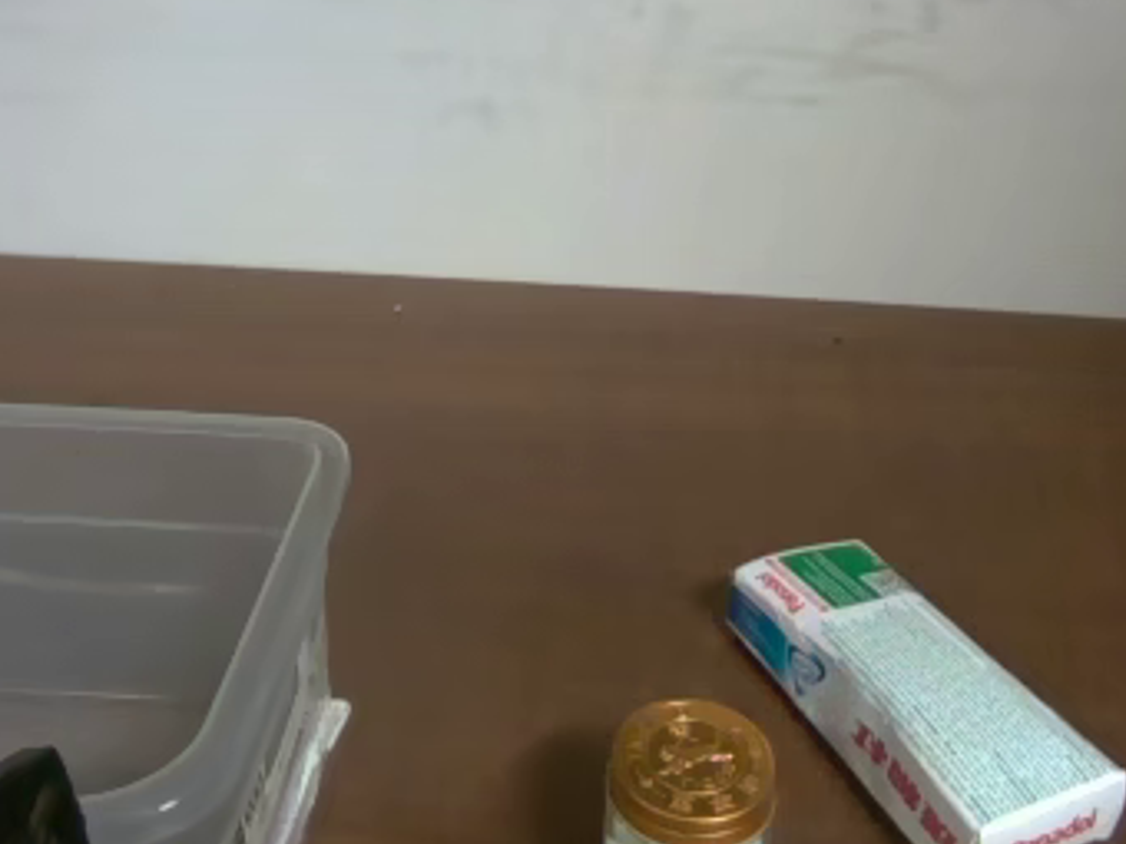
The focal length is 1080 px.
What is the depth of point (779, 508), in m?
0.439
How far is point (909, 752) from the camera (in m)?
0.288
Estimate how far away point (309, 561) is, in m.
0.240
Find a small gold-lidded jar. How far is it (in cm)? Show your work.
Pixel: (690, 769)
Edges: (608, 823), (767, 831)
Size in the image = sqrt((767 - 608)^2 + (831 - 823)^2) = 159 px
True size: about 3.7 cm
Depth = focal length * true size / size in the image = 1080 * 3.7 / 159 = 25.1 cm
